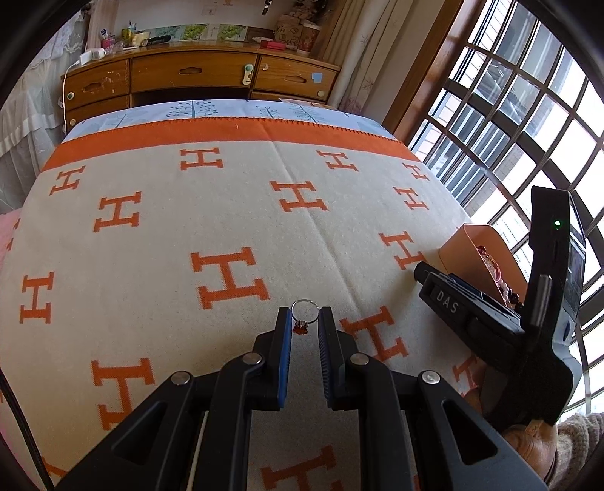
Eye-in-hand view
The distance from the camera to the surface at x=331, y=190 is 244 mm.
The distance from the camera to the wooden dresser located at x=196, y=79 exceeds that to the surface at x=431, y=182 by 256 mm.
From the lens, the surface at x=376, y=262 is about 201 mm away.
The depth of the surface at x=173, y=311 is 128 mm.
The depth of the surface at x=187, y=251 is 155 mm.
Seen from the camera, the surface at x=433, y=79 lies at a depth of 559 mm.
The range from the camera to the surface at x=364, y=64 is 694 mm.
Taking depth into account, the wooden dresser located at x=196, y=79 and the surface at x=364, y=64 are 676 mm apart.
